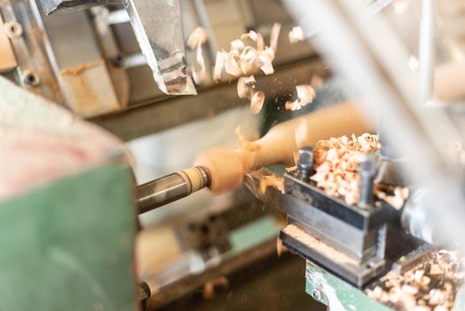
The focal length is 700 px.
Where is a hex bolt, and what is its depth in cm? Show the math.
Position in the image: (366, 179)
Opposite edges: (366, 204), (367, 154)
Span in pixels = sqrt((367 - 366)^2 + (204 - 154)^2) = 50 px
Physical span ≈ 5.6 cm
Depth = focal length * physical span / span in pixels = 700 * 5.6 / 50 = 78.4 cm
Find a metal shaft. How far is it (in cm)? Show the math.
Position in the image: (169, 188)
Opposite edges: (136, 202), (207, 174)
Span in pixels = sqrt((207 - 136)^2 + (202 - 174)^2) = 76 px
Physical span ≈ 9.5 cm
Depth = focal length * physical span / span in pixels = 700 * 9.5 / 76 = 87.5 cm
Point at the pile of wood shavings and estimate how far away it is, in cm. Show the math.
Position in the image: (342, 164)
Opposite edges: (327, 194), (355, 136)
Span in pixels = sqrt((355 - 327)^2 + (194 - 136)^2) = 64 px
Physical span ≈ 7.8 cm
Depth = focal length * physical span / span in pixels = 700 * 7.8 / 64 = 85.3 cm
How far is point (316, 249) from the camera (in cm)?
86.1
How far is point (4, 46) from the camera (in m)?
1.077
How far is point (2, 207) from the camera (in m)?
0.638
